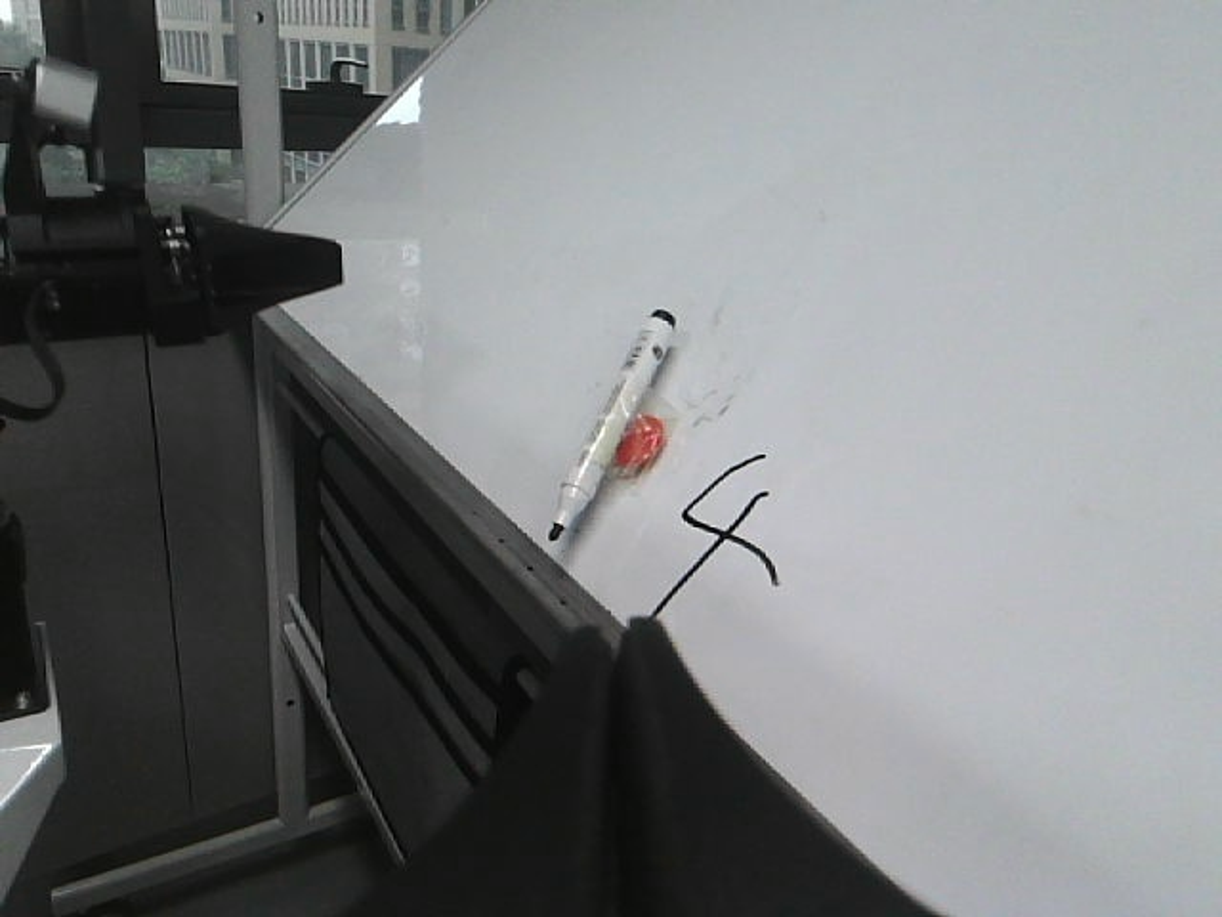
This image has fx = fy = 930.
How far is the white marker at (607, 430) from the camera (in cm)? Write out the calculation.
Actual size ≈ 12.7 cm
Endpoints: (553, 539), (667, 314)
Size in the image = √((667 − 553)² + (539 − 314)²) = 252 px
Depth = focal length × actual size ÷ size in the image = 930 × 12.7 ÷ 252 = 46.9 cm
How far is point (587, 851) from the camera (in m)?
0.07
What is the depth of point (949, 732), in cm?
28.5
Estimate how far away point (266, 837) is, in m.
1.26
